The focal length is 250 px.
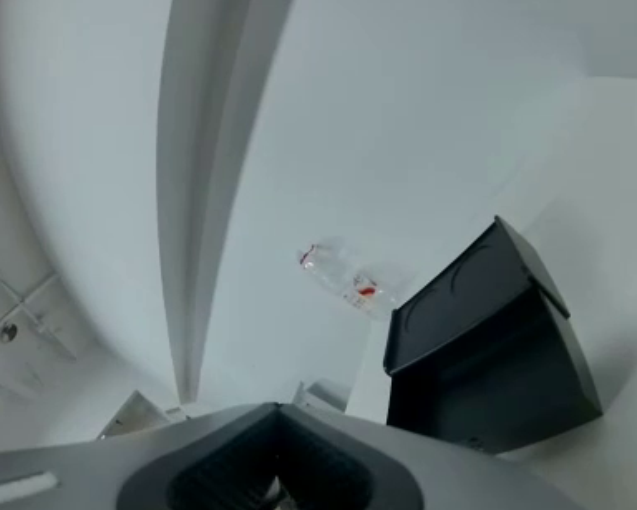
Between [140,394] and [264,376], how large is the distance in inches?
84.55

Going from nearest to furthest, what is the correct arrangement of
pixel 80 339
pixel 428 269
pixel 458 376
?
1. pixel 458 376
2. pixel 428 269
3. pixel 80 339

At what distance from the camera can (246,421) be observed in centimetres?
7.9

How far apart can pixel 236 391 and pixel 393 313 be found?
1.531 m

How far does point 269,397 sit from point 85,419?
2.253 metres

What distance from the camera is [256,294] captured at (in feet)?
2.975

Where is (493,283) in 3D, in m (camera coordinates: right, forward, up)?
(0.207, 0.272, -0.028)

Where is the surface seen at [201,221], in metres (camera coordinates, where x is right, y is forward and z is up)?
(-0.396, 0.799, 0.121)

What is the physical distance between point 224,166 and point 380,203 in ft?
1.416

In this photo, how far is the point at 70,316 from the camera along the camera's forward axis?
1.648 m

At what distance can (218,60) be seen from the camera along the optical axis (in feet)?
1.623

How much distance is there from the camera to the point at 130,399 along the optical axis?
6.441 ft

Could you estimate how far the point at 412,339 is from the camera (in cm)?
36.6

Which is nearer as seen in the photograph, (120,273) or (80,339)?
(120,273)

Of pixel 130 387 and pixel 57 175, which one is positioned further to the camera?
pixel 130 387

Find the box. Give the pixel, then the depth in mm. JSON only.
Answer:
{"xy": [493, 348], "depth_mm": 267}

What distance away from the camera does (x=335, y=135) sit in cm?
54.5

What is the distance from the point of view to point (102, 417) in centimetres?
169.0
